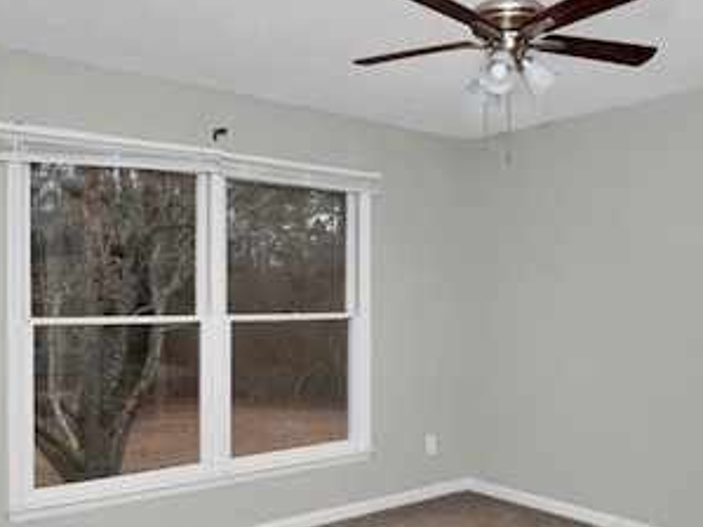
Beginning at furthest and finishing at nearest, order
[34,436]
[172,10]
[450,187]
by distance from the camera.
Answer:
1. [450,187]
2. [34,436]
3. [172,10]

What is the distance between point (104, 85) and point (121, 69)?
4.4 inches

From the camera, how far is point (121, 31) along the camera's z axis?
341 centimetres

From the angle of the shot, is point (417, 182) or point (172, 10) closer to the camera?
point (172, 10)

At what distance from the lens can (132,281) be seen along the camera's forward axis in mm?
4068

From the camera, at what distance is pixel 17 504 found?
3.60m

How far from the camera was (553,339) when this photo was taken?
187 inches

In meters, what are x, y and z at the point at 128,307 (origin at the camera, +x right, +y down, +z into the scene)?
(-1.12, 0.23, 4.06)

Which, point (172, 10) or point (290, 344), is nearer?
point (172, 10)

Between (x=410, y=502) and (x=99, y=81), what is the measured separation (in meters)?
3.07

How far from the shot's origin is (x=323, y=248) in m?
4.88

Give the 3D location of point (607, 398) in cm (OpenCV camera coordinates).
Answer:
(151, 79, 442)

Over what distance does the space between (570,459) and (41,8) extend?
363cm

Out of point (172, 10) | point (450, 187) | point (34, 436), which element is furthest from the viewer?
point (450, 187)

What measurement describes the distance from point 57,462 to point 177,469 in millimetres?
587

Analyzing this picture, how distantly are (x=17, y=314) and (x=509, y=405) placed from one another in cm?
298

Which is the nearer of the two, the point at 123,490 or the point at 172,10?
the point at 172,10

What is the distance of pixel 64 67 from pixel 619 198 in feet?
9.71

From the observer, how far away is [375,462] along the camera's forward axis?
485cm

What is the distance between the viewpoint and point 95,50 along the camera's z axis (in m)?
3.67

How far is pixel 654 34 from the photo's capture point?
10.5 feet

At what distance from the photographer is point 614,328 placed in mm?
4388

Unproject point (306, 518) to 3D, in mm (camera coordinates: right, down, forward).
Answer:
(-253, 1493, 4508)
